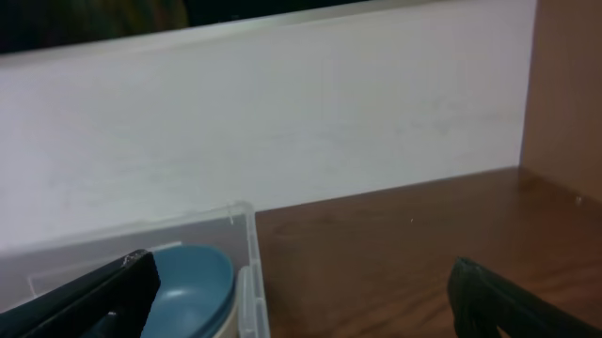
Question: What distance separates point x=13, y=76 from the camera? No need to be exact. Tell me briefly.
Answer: In this image, the depth of point x=13, y=76 is roughly 54 cm.

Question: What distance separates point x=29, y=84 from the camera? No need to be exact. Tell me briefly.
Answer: In this image, the depth of point x=29, y=84 is roughly 54 cm.

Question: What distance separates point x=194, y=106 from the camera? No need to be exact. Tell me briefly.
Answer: In this image, the depth of point x=194, y=106 is roughly 58 cm.

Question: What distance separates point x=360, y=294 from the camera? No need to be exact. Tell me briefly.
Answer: In this image, the depth of point x=360, y=294 is roughly 40 cm.

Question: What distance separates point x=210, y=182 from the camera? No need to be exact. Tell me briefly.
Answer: In this image, the depth of point x=210, y=182 is roughly 62 cm.

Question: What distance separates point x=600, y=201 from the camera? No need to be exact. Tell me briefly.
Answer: In this image, the depth of point x=600, y=201 is roughly 52 cm.

